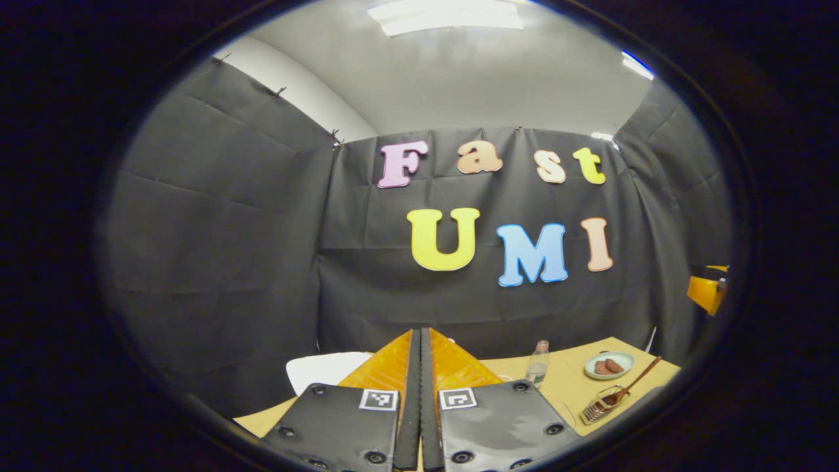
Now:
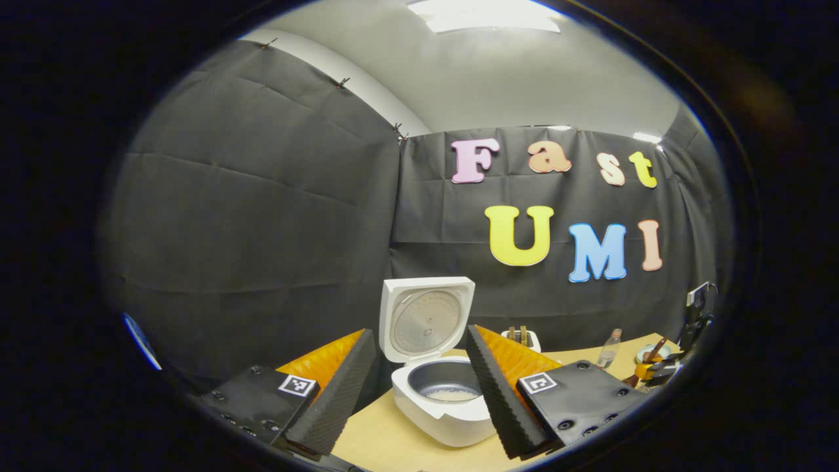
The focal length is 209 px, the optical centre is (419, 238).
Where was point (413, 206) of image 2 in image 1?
[340, 212]
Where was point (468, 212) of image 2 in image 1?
[392, 216]
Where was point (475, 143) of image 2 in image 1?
[404, 146]
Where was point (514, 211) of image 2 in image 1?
[437, 214]
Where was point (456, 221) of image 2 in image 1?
[379, 227]
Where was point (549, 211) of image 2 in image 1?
[475, 213]
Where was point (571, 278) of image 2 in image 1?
[502, 282]
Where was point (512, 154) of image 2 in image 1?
[441, 156]
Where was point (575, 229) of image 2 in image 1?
[503, 231]
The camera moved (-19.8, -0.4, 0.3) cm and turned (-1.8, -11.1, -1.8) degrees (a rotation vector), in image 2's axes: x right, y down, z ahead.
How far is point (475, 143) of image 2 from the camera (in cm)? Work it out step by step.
In image 1: (404, 146)
Lens distortion: too large to triangulate
Depth ~ 119.9 cm
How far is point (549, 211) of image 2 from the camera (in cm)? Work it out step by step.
In image 1: (475, 213)
Lens distortion: too large to triangulate
Depth ~ 89.8 cm
